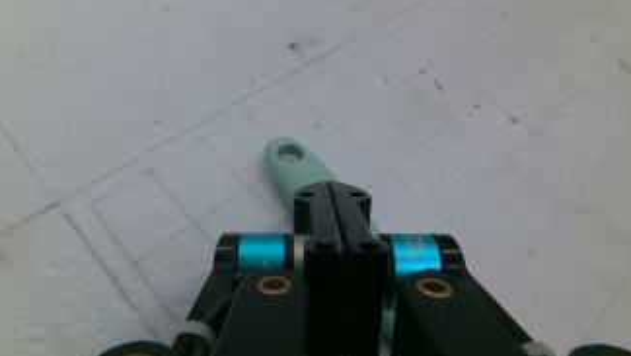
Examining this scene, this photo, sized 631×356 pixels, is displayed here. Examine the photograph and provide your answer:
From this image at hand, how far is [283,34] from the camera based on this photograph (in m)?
0.178

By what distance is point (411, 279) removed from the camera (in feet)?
0.235

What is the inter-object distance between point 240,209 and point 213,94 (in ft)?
0.164

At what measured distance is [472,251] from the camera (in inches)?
5.00

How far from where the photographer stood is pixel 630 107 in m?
0.180

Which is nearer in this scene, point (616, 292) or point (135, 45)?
point (616, 292)

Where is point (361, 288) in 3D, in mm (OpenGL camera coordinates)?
(8, -20, -75)

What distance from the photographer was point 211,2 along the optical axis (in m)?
0.185

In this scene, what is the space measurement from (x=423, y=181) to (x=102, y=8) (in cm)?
14.6

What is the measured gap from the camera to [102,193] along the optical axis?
0.392 feet

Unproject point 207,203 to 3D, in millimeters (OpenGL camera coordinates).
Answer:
(-32, -8, -123)

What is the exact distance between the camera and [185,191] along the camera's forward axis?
124 millimetres

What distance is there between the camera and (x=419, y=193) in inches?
5.41

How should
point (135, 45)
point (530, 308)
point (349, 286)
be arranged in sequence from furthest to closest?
point (135, 45)
point (530, 308)
point (349, 286)

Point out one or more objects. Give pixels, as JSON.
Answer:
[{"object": "green handle", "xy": [296, 156]}]

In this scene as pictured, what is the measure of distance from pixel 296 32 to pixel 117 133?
86 mm

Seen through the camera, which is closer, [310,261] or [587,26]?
[310,261]

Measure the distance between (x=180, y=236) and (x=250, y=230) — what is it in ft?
0.064
